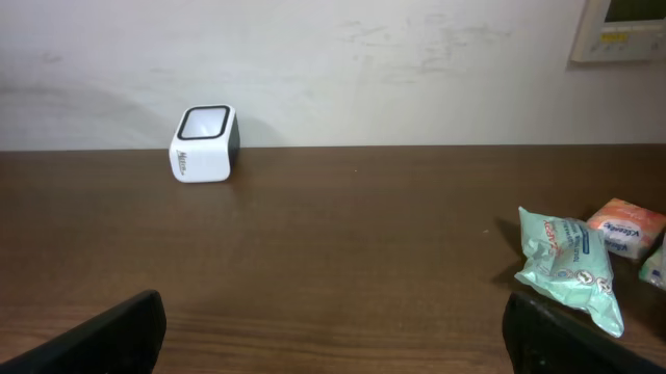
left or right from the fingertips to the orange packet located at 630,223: right
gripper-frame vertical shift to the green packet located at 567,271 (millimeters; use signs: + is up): -115
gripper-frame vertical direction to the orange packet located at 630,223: down
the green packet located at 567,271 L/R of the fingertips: right
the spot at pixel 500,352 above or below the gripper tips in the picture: below
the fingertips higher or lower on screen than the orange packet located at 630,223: lower
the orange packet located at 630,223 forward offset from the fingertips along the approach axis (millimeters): 232
